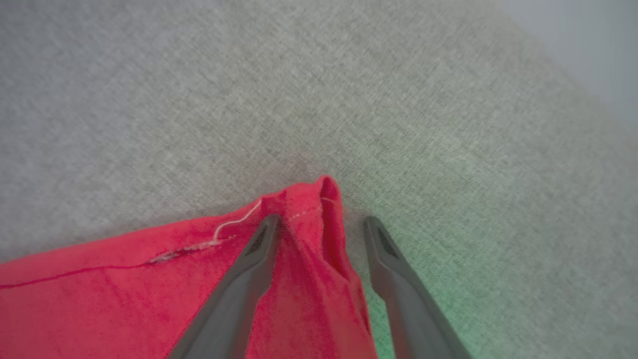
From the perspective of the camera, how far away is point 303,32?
0.372 feet

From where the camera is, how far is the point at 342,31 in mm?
113

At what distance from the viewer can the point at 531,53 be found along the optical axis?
0.117m

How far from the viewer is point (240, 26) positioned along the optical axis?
4.43 inches

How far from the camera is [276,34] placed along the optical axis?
113 millimetres

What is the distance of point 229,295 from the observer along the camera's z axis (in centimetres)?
7.3

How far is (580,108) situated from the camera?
0.382ft

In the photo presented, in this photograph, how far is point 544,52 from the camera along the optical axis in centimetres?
11.7

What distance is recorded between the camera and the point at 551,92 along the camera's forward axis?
0.116m
